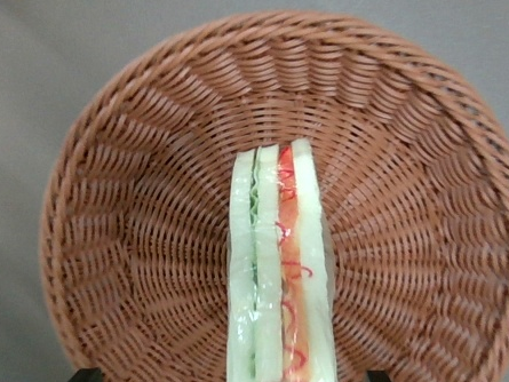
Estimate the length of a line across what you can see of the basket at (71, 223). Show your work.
Actual size ≈ 28.9 cm
Edges: (69, 355), (505, 137)
Size in the image = sqrt((505 - 69)^2 + (355 - 137)^2) = 487 px
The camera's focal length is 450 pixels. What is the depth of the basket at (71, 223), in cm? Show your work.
Depth = focal length * actual size / size in the image = 450 * 28.9 / 487 = 26.7 cm
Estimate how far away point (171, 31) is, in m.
0.284
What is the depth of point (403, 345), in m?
0.308
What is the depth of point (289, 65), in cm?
25.4
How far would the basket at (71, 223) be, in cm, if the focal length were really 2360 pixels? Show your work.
Depth = focal length * actual size / size in the image = 2360 * 28.9 / 487 = 140.0 cm
